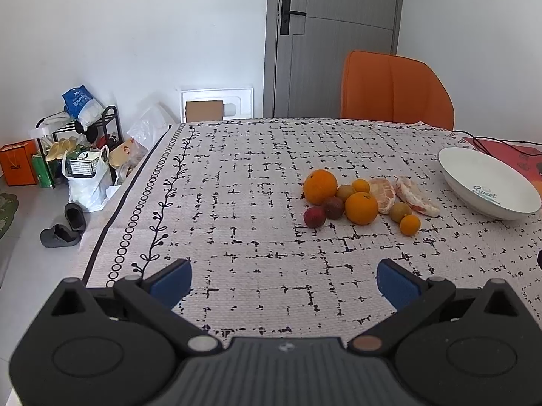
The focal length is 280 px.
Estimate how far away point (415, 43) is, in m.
1.416
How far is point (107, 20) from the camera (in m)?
1.251
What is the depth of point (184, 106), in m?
1.637
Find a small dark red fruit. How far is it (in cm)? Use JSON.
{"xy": [314, 216], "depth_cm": 29.8}
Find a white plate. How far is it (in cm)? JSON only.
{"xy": [487, 183], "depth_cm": 40.8}
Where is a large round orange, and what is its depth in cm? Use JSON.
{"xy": [321, 183], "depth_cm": 32.7}
